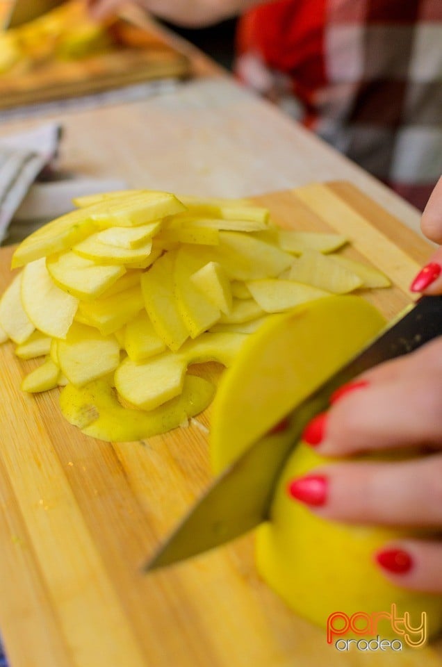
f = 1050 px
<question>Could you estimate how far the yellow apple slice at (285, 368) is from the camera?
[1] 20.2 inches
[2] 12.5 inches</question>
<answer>[2] 12.5 inches</answer>
